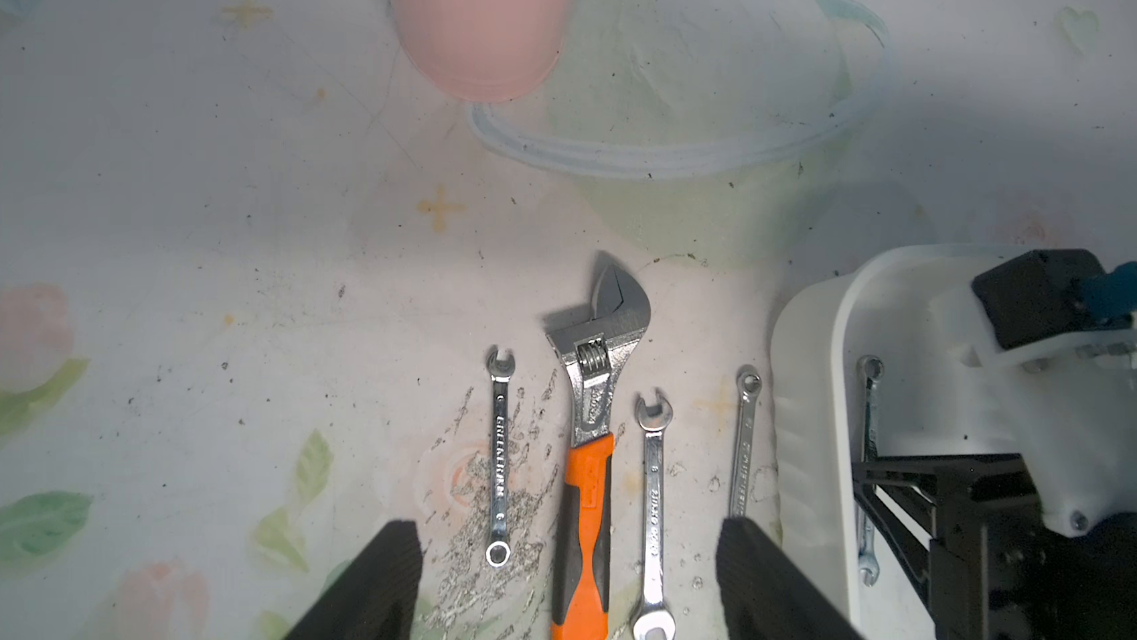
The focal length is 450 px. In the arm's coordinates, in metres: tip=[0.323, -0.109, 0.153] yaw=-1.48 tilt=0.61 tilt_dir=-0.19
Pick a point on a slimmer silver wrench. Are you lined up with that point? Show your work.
Slimmer silver wrench: pixel (498, 368)
Where the gripper would land if lowered straight down: (515, 406)
Error right in the picture ≈ -0.009 m
Error up in the picture ≈ 0.019 m
Picture right, in the arm's axes = (cos(yaw), sin(yaw)) = (cos(-1.48), sin(-1.48)) = (0.091, -0.996)
Picture up, in the arm's axes = (-sin(yaw), cos(yaw)) = (0.996, 0.091)
Move = error right * picture right + error up * picture up = -0.009 * (0.091, -0.996) + 0.019 * (0.996, 0.091) = (0.018, 0.011) m
Target = tip + move = (0.323, -0.109) + (0.018, 0.011) = (0.341, -0.098) m
Length of the move = sqrt(0.018^2 + 0.011^2) = 0.021 m
Lined up (within 0.02 m)? 0.021 >= 0.02, so no
